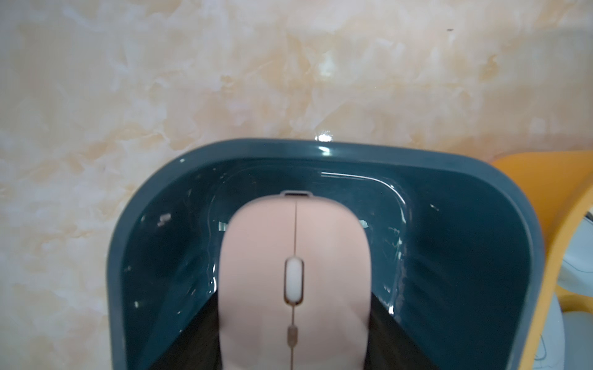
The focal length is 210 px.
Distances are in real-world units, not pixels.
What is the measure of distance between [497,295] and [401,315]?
0.072 metres

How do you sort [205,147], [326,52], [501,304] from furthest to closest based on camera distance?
1. [326,52]
2. [501,304]
3. [205,147]

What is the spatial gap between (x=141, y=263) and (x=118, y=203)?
0.076 m

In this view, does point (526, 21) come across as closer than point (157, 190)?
No

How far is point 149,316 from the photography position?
0.088m

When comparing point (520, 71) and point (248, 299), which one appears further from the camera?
point (520, 71)

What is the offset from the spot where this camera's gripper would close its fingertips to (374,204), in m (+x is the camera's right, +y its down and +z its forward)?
(0.052, -0.036, 0.041)

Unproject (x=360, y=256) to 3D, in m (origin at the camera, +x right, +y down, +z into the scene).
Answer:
(0.023, 0.024, 0.071)

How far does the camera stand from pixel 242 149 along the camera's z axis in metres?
0.067

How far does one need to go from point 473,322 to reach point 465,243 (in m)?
0.037

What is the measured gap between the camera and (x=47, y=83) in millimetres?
116

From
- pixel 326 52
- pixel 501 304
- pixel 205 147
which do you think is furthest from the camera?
pixel 326 52

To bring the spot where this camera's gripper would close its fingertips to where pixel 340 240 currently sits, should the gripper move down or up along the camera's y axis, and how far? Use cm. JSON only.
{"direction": "up", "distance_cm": 3.1}

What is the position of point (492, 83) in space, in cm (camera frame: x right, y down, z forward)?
(12.8, -5.9, 13.4)

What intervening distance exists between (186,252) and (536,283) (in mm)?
159

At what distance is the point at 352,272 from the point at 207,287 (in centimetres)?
10.6

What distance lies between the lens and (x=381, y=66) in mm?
127

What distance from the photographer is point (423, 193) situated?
119 millimetres

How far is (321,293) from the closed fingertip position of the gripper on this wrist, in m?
0.031

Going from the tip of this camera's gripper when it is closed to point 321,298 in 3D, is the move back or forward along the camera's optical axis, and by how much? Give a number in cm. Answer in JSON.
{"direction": "back", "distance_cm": 2.6}

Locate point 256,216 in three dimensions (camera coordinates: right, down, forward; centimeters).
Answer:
(-1.3, 1.2, 7.3)

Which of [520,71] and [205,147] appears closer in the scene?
[205,147]

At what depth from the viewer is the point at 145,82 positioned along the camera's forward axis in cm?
12.0

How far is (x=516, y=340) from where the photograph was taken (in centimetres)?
8.8

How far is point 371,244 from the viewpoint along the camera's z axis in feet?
0.467

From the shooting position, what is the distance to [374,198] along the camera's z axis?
0.135 meters

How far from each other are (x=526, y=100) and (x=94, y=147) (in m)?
0.276
